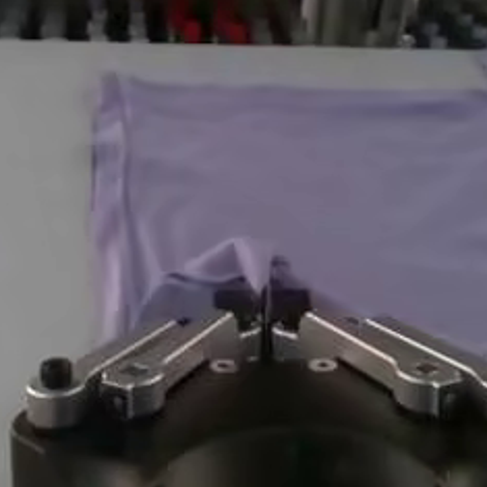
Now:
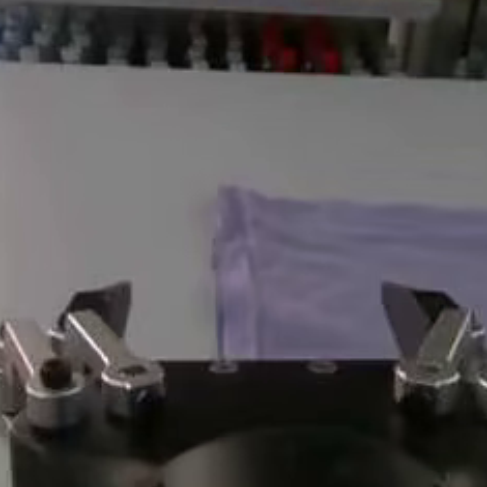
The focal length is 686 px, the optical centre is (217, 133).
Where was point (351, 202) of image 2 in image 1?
[236, 192]
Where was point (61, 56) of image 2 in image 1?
out of view
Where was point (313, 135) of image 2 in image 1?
[199, 115]
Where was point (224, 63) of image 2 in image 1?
[126, 37]
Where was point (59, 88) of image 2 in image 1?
out of view
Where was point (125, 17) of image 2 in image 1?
out of view
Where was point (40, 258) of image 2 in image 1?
out of view
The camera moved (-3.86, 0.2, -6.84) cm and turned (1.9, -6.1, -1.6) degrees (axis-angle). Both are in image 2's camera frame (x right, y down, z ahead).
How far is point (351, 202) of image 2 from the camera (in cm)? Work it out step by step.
In image 1: (236, 192)
Lens distortion: small
Corrected for the turn = (236, 192) rotated by (-1.9, 6.1, 1.6) degrees = (308, 217)
Shift in x = 308 - 351 = -43 px
Pixels from centre = 308 - 217 = 91 px
Depth = (focal length * move right - pixels from centre * move ahead) / shift = (686 * (-3.86) - 91 * (-6.84)) / (-43) = (-2647.96 - (-622.44)) / (-43) = -2025.52 / (-43) = 47.1 cm
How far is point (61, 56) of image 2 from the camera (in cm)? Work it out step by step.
In image 1: out of view, so can't triangulate
Estimated depth: about 124.0 cm
